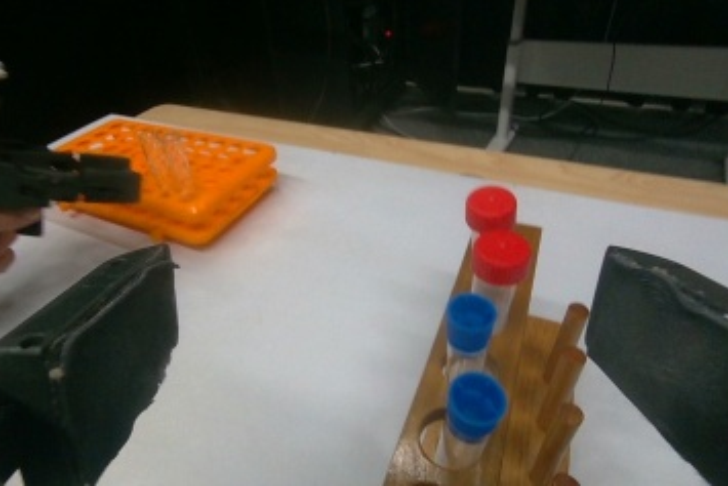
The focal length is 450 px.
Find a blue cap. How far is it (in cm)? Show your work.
Pixel: (476, 394)
Edges: (464, 440), (485, 376)
Apparent span = √((485 - 464)² + (440 - 376)²) = 67 px
Actual span ≈ 2.0 cm
Depth = focal length × actual span / apparent span = 450 × 2.0 / 67 = 13.4 cm
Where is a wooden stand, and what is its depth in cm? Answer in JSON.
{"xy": [536, 359], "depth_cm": 25.8}
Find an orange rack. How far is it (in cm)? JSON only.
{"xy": [208, 173], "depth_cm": 41.1}
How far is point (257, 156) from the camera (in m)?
0.42
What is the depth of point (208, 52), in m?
1.66
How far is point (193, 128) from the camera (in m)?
0.66
